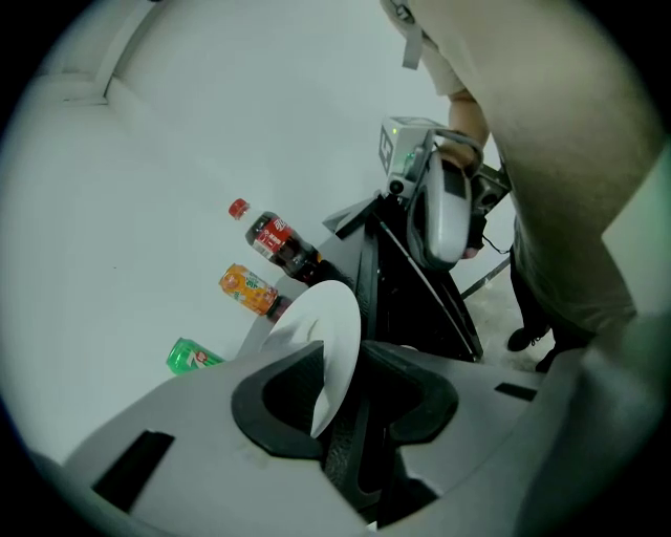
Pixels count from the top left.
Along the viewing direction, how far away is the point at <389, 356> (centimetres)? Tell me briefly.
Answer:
The distance from the camera to the point at <389, 356> is 7 centimetres.
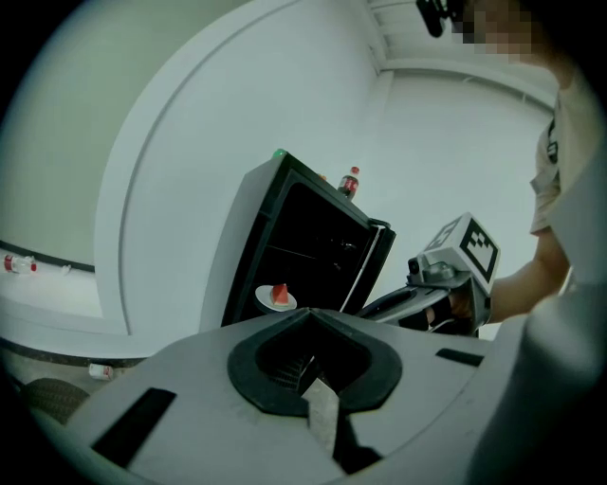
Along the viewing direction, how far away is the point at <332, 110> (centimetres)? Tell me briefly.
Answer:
The distance from the camera to the point at <332, 110> is 66 centimetres.
